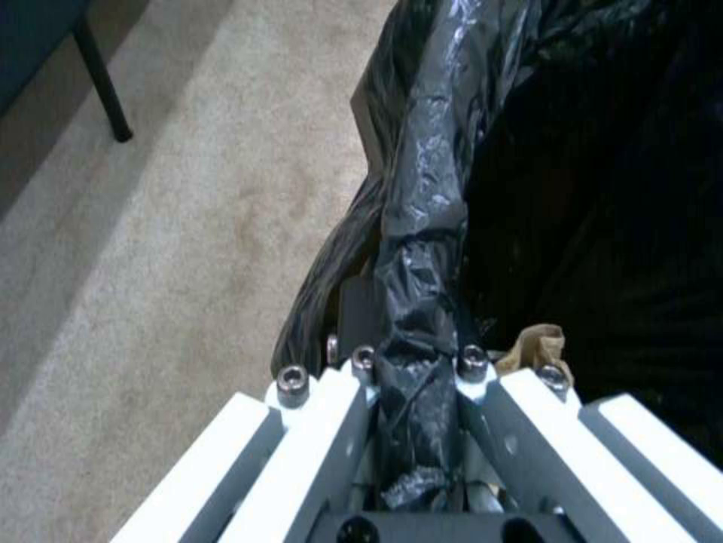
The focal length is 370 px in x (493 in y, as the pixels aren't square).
- Report the depth value at pixel (112, 323). (in m) Just the number.
= 0.511
- Report the depth value at pixel (130, 367). (in m) Just the number.
= 0.492
- Report the depth value at pixel (80, 468). (in m) Just the number.
= 0.437
- Report the depth value at pixel (360, 44). (in m) Just the number.
= 0.860
- Report the depth value at pixel (236, 340). (in m) Just the number.
= 0.532
- Report the depth value at pixel (276, 130). (in m) Just the number.
= 0.707
- how far apart pixel (276, 130) and pixel (130, 367)
(in m) Just the number.
= 0.398
